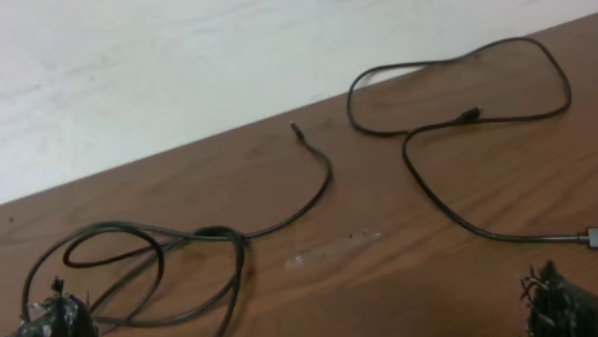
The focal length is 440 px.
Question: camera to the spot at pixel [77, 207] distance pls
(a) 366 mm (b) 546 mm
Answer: b

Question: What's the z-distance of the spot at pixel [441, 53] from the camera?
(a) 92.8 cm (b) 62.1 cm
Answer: b

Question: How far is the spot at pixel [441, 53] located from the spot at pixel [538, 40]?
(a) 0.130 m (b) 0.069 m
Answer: a

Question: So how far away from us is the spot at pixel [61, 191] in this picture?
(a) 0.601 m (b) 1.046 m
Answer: a

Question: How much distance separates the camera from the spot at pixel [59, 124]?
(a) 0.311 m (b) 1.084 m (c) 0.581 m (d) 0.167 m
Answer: c

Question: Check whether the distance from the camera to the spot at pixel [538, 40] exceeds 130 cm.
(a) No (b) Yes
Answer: a

